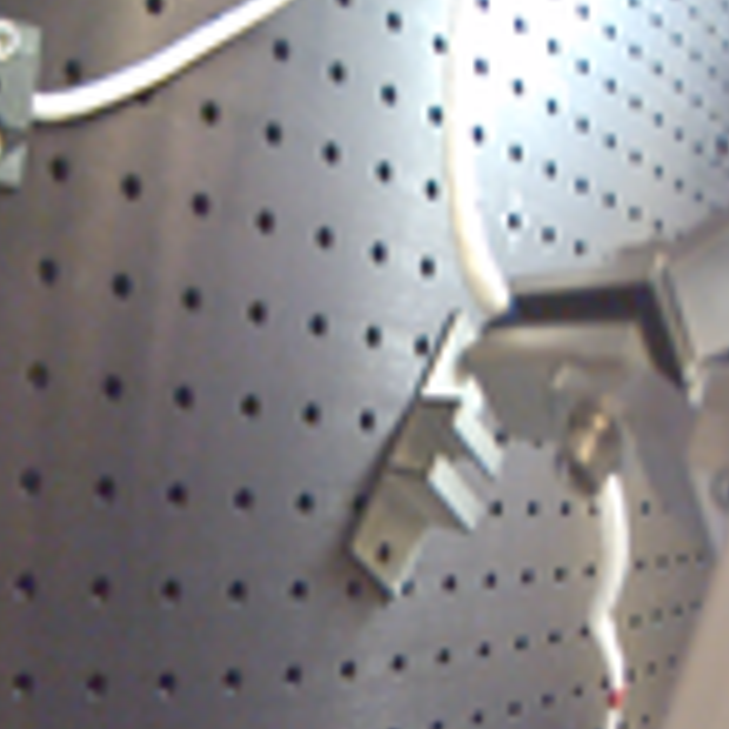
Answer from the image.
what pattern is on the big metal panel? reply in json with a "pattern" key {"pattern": "rows of small dark round holes"}
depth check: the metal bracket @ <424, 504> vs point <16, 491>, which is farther the metal bracket @ <424, 504>
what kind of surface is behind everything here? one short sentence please it's a grey metal board with lots of holes in it.
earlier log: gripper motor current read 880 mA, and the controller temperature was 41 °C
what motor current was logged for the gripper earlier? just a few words 880 mA
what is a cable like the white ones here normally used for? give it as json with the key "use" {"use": "carrying electrical power or signals"}
